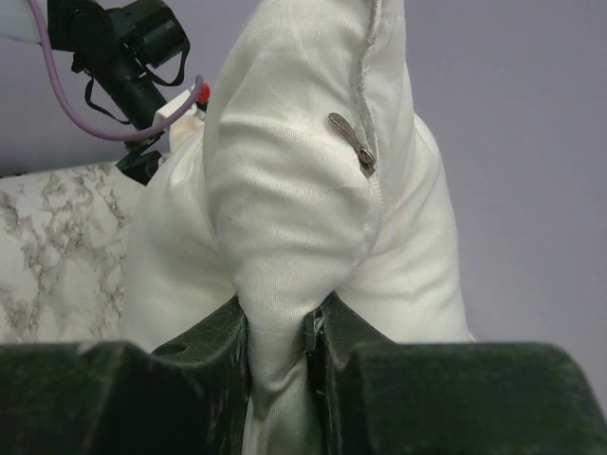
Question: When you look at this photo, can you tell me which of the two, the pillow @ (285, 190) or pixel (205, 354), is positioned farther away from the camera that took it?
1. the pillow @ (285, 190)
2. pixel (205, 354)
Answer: 1

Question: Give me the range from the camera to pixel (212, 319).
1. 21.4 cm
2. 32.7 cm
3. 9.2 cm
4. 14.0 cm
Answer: 3

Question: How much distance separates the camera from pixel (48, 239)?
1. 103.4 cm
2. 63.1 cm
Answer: 2

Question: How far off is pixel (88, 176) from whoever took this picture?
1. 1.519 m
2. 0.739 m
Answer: 2

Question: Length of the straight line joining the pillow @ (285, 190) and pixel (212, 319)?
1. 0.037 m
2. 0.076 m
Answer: 1

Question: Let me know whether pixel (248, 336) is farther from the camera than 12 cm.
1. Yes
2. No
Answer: 2

